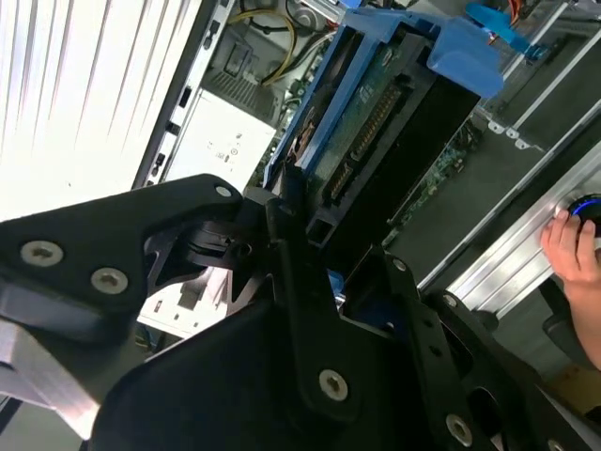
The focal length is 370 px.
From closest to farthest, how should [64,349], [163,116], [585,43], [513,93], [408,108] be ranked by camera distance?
[64,349] < [408,108] < [163,116] < [585,43] < [513,93]

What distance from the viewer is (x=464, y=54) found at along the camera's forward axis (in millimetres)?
89

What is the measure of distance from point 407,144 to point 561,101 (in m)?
0.364

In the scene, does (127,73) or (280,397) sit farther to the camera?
(127,73)

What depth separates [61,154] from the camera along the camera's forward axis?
1.789ft

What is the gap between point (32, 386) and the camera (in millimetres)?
71

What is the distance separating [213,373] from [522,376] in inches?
3.18

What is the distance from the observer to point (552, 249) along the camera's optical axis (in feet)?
1.865

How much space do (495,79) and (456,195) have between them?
41.3cm

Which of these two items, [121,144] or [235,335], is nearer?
[235,335]

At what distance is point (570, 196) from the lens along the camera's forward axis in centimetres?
55.2

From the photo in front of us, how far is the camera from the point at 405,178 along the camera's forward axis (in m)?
0.110

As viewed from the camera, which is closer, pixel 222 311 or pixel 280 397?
pixel 280 397

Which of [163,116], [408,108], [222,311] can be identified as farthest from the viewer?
[222,311]

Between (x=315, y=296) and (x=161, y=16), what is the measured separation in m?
0.485

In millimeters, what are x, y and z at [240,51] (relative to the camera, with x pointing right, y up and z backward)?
(-71, 212, -456)

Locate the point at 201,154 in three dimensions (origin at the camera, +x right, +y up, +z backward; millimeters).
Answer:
(-96, 69, -369)

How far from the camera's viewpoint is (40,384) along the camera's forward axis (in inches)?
2.58

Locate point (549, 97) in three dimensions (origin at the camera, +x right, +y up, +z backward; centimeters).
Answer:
(26.3, 13.3, -38.6)

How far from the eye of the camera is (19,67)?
0.481 m

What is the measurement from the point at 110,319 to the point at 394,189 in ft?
0.271

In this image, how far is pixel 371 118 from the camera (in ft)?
0.359

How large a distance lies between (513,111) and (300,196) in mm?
435
